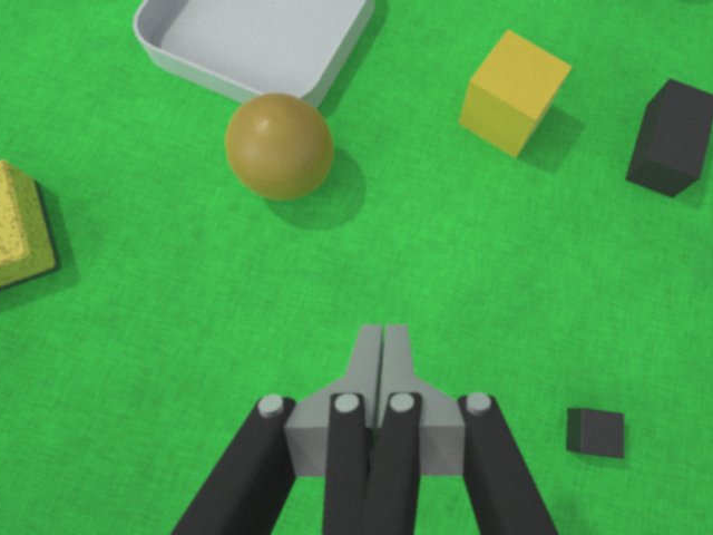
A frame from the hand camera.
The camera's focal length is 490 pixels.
Question: how far ahead of the gripper tips is the ball along its axis
Use millimetres. A rough figure will do. Just the number.
Answer: 181

Question: To grab the cube seen at 511,93, do I steer left or right?
Answer: right

Question: Check the distance from my fingertips to the tray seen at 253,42. Use millimetres. A rough figure will do. Just the number.
Answer: 331

Question: What's the depth to the cube seen at 511,93? Use millimetres. A rough figure will do. Just the number.
Answer: 319

Question: For alignment with the box seen at 673,138, what lateral step should the arm take? Use millimetres. A rough figure will do.
Answer: right by 183

Question: I need to line up with the ball. How far sideways? Use millimetres. A rough figure will do.
Answer: left by 73

Question: How much approach distance remains between the fingertips and the block seen at 595,433? Use millimetres. A rough figure will do. Just the number.
Answer: 96

Question: How far am I from point 436,213, measured at the fingertips? Use millimetres. A rough figure will do. Just the number.
Answer: 229

